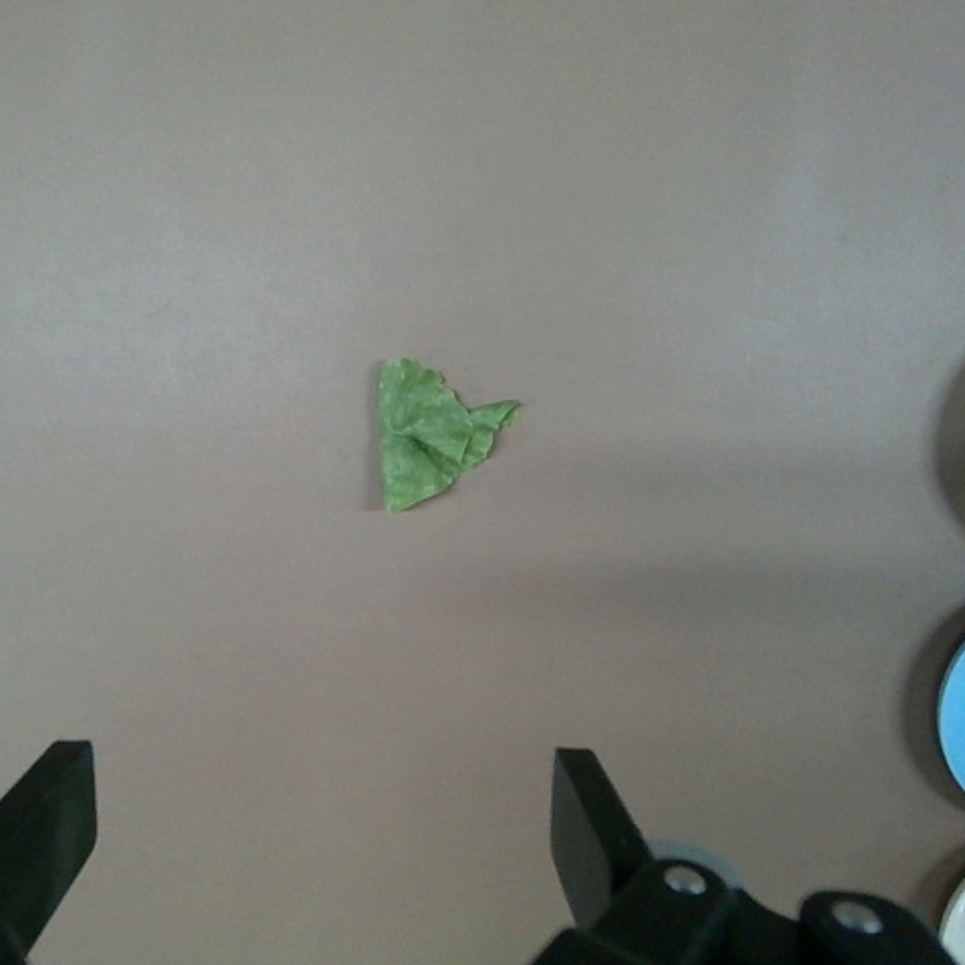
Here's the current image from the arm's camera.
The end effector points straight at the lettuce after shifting 0.052 m to the right and 0.070 m up.
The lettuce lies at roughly 0.584 m from the camera.
